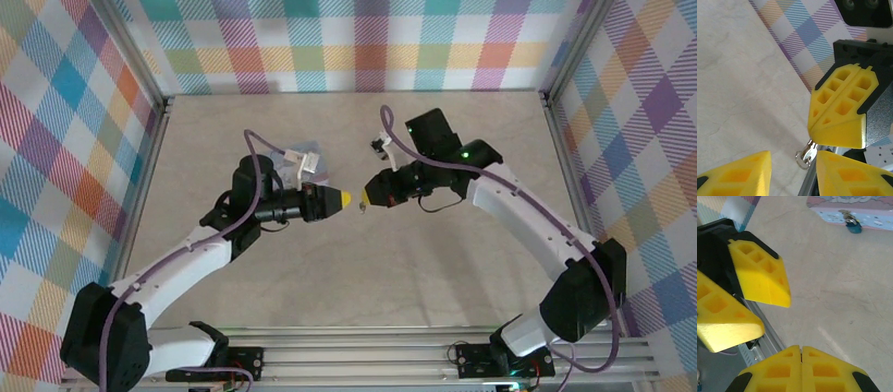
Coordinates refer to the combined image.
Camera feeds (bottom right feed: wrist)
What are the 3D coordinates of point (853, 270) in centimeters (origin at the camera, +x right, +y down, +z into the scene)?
(11.6, -4.5, 31.3)

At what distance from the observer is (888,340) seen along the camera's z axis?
260mm

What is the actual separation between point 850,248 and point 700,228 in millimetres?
271

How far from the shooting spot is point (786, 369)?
0.071 metres

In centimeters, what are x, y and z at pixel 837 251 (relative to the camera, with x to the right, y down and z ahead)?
(9.2, -9.2, 34.1)

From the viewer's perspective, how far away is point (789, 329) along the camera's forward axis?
39.9 cm

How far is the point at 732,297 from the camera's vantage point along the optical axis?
99mm

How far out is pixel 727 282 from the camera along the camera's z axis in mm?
159

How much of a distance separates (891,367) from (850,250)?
0.223 m

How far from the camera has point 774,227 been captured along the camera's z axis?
49.0cm

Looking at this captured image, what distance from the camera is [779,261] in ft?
0.423

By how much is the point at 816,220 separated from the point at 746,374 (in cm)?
39.7

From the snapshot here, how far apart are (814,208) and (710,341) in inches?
11.83

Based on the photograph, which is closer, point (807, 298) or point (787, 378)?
point (787, 378)

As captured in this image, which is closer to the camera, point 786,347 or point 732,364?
point 786,347

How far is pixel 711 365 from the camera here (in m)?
0.633

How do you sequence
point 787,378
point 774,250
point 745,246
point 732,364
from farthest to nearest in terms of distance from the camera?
point 732,364, point 774,250, point 745,246, point 787,378
